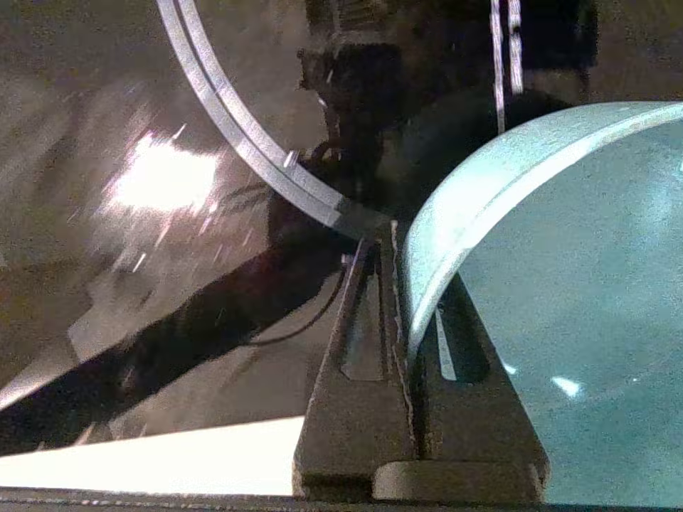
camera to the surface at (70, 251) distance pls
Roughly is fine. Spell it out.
Sixteen centimetres.

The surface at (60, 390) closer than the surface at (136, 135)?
No.

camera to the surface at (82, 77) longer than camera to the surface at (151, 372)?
No.

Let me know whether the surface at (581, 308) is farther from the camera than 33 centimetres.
No.

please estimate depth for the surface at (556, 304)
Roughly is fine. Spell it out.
Sixteen centimetres.

